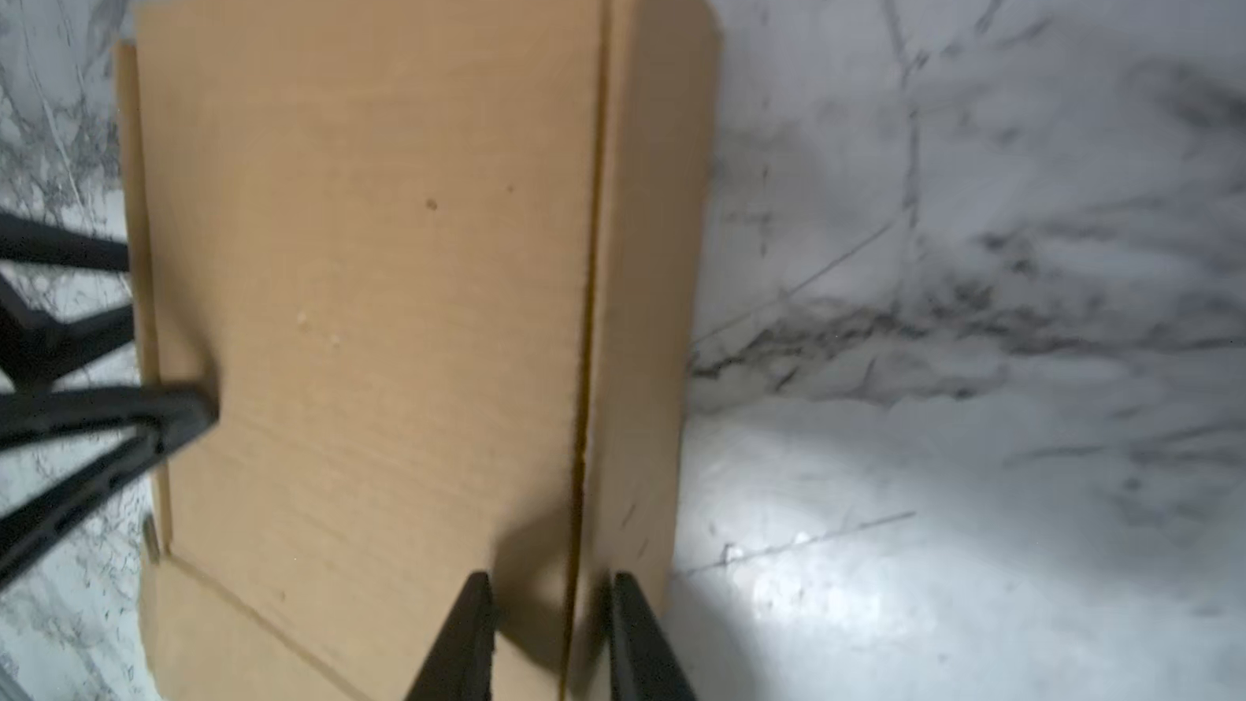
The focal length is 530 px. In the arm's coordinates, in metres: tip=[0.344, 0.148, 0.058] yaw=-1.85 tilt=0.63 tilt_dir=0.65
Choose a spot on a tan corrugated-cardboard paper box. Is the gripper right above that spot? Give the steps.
Tan corrugated-cardboard paper box: at (419, 116)
Spot straight below the gripper: (558, 609)
Gap right in the picture ≈ -0.027 m
Gap up in the picture ≈ 0.082 m
Picture right, in the arm's axes = (cos(yaw), sin(yaw)) = (cos(-1.85), sin(-1.85)) = (-0.276, -0.961)
Picture up, in the arm's axes = (-sin(yaw), cos(yaw)) = (0.961, -0.276)
Move = gap right · picture right + gap up · picture up = -0.027 · (-0.276, -0.961) + 0.082 · (0.961, -0.276) = (0.086, 0.003) m
Goal = tip + move = (0.344, 0.148) + (0.086, 0.003) = (0.430, 0.151) m
Length of the move = √(0.086² + 0.003²) = 0.086 m
Lined up (within 0.02 m)? 0.086 ≥ 0.02, so no
